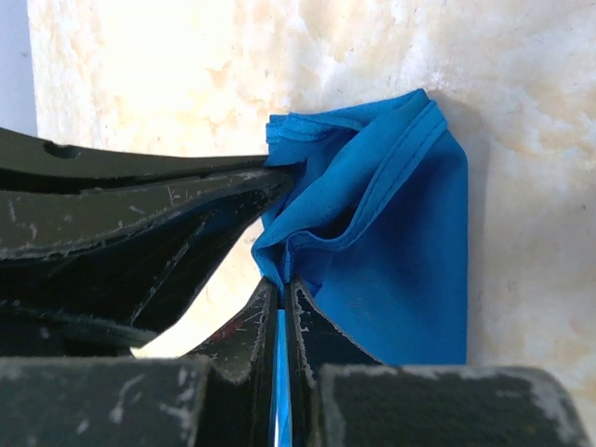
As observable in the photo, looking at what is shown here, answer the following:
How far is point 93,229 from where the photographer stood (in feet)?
0.33

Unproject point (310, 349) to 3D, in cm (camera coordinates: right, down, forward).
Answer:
(0.2, 2.5, 8.0)

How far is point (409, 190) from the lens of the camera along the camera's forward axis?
136 millimetres

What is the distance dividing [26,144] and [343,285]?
116 mm

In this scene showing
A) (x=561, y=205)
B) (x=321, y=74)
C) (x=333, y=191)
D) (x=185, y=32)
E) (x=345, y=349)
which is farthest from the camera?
(x=185, y=32)

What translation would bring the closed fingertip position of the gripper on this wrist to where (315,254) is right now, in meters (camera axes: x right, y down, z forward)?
(0.011, -0.010, -0.004)

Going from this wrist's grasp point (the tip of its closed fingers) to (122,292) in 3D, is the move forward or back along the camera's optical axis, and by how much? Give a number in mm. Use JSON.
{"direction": "back", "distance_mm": 18}

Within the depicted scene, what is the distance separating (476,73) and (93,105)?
0.36 metres

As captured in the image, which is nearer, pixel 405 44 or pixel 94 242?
pixel 94 242

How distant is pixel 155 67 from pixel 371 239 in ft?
0.69

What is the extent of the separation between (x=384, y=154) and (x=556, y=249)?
0.06m

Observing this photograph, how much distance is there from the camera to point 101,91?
1.174 ft

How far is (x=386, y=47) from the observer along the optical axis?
142mm

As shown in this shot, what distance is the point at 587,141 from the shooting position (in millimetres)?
103

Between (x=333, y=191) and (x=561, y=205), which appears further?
(x=333, y=191)

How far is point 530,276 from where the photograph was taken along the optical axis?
0.390ft

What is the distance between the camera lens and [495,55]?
0.12 m

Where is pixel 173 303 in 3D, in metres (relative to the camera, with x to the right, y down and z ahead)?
(-0.046, 0.030, 0.150)

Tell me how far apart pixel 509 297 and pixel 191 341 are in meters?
0.24

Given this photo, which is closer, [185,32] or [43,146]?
[43,146]

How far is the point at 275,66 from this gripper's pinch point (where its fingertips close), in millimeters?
101

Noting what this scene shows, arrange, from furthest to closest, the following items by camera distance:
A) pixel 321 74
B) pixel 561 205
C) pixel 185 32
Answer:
pixel 185 32, pixel 321 74, pixel 561 205

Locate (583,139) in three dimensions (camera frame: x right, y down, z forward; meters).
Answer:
(0.074, -0.022, 0.104)

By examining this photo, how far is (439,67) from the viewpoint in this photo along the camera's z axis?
0.13 m

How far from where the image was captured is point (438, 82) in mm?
130

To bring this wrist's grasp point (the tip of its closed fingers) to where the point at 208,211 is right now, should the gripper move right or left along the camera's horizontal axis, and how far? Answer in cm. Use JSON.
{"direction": "left", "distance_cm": 2.6}

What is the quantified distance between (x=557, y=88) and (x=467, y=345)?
8.4 cm
